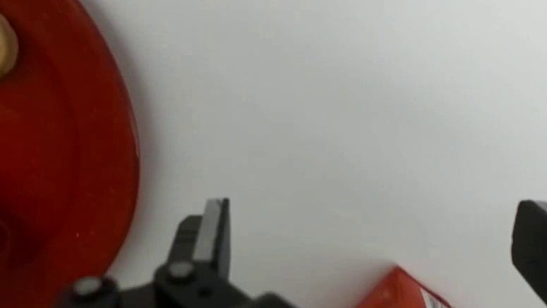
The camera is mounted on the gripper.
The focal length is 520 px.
Given 10 centimeters, is the spot at pixel (126, 135) nearer the camera than that? True or false? Answer: False.
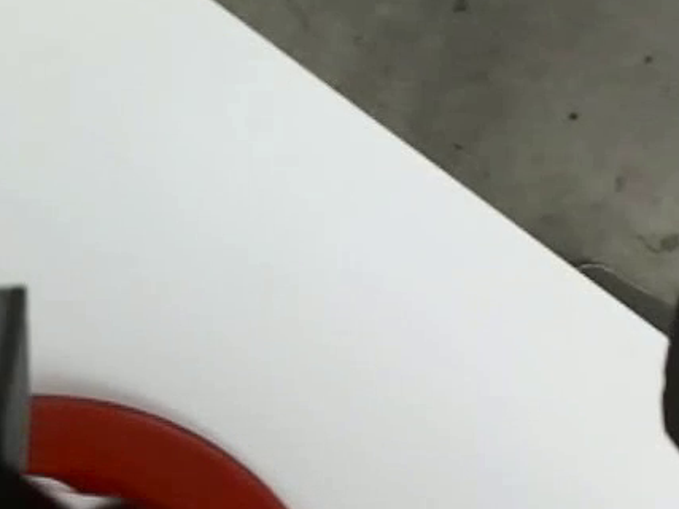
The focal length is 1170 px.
Given 27 centimeters, is the spot at pixel (172, 304) nearer the camera than that? True or false? Answer: False.
